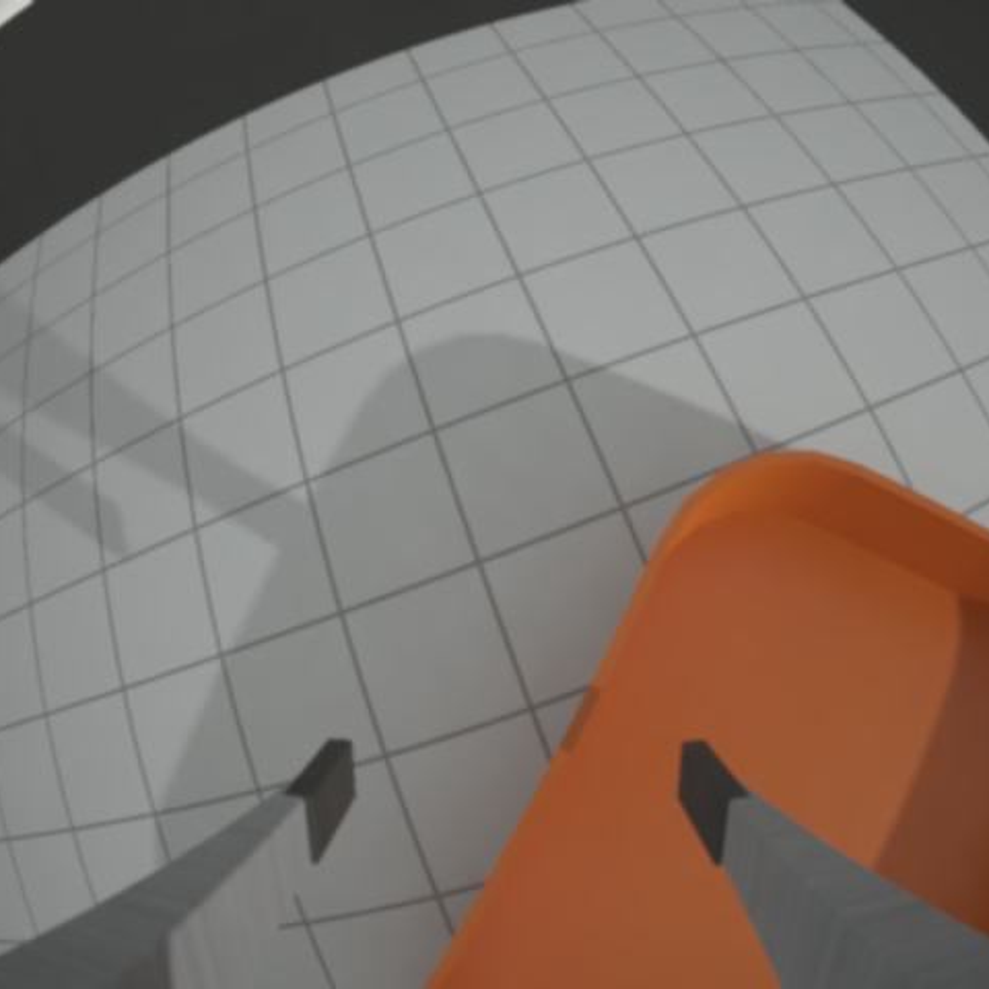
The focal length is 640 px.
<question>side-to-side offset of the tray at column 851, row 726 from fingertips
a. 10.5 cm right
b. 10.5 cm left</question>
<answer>a. 10.5 cm right</answer>
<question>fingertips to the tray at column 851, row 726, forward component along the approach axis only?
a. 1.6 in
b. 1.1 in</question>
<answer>a. 1.6 in</answer>
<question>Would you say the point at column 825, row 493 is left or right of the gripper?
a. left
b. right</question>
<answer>b. right</answer>
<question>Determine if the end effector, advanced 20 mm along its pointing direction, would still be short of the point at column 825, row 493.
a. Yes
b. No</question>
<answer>a. Yes</answer>
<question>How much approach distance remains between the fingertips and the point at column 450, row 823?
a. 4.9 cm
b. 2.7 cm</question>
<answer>a. 4.9 cm</answer>
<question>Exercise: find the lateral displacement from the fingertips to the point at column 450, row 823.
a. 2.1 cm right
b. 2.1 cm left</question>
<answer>b. 2.1 cm left</answer>
